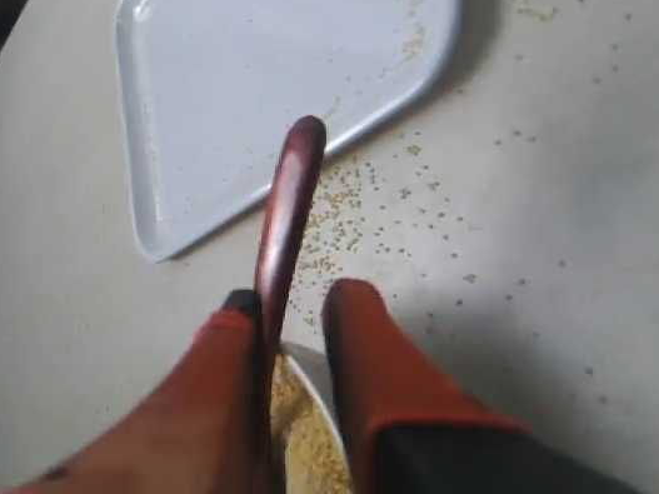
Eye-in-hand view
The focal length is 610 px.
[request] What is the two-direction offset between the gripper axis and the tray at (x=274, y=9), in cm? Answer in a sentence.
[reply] To center the tray at (x=274, y=9) on the tool axis, the gripper moves 0.7 centimeters to the left and 4.2 centimeters up.
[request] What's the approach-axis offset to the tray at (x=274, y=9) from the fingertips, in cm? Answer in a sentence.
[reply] Projected onto the approach axis, the distance from the fingertips to the tray at (x=274, y=9) comes to 20.2 centimeters.
